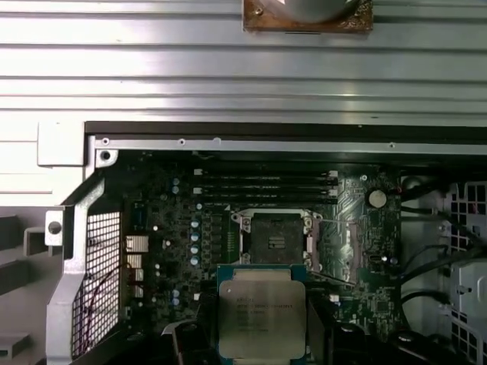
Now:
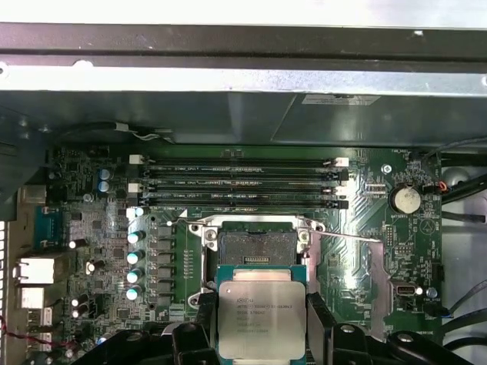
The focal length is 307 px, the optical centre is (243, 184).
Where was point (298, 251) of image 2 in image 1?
[304, 233]
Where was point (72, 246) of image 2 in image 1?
[155, 228]
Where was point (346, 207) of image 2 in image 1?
[336, 203]
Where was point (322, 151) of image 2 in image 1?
[321, 165]
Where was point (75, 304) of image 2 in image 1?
[157, 267]
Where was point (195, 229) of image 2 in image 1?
[235, 218]
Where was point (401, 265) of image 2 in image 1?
[373, 242]
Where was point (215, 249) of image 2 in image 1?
[249, 231]
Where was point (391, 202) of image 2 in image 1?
[367, 200]
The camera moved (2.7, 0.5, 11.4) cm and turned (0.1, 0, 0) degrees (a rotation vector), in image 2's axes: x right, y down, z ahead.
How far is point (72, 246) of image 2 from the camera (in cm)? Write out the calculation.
In image 1: (155, 228)
Lens distortion: small
With the camera's turn undone = (155, 228) rotated by (-0.1, 0, 0) degrees = (155, 229)
Parallax in x = 155 - 72 = 83 px
Pixels from centre = 155 - 243 = -88 px
Depth = (focal length * move right - pixels from centre * move ahead) / parallax = (307 * 2.7 - (-88) * 11.4) / 83 = (828.9 - (-1003.2)) / 83 = 1832.1 / 83 = 22.1 cm
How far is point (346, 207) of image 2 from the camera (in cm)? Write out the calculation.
In image 1: (336, 203)
Lens distortion: small
With the camera's turn undone = (336, 203) rotated by (-0.1, 0, 0) degrees = (336, 204)
Parallax in x = 336 - 346 = -10 px
Pixels from centre = 336 - 243 = 93 px
Depth = (focal length * move right - pixels from centre * move ahead) / parallax = (307 * 2.7 - 93 * 11.4) / (-10) = (828.9 - 1060.2) / (-10) = -231.3 / (-10) = 23.1 cm
